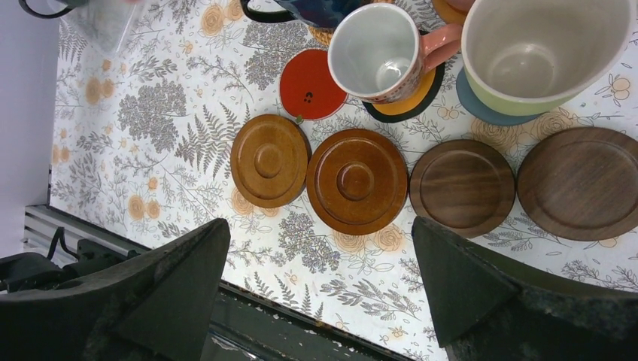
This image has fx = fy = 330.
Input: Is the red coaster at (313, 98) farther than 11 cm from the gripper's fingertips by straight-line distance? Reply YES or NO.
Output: YES
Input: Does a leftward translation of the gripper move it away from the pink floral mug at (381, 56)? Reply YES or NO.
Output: YES
